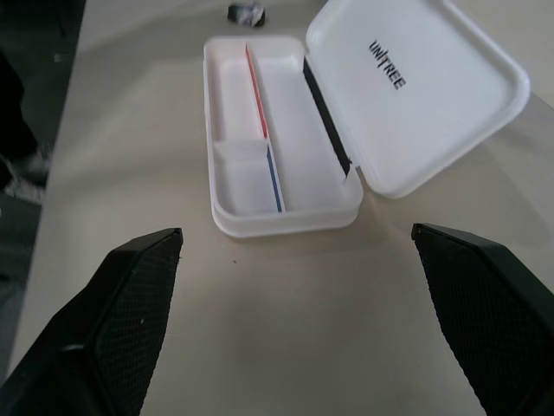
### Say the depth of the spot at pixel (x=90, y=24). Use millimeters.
357 millimeters.

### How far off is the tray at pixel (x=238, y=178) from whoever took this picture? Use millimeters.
222 millimeters.

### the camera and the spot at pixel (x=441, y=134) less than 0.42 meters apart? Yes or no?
Yes.

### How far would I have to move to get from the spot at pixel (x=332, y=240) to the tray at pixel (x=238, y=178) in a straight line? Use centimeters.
7.3 centimeters.

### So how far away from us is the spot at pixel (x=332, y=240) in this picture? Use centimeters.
19.8 centimeters.

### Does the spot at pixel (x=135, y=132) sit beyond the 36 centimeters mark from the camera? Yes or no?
No.

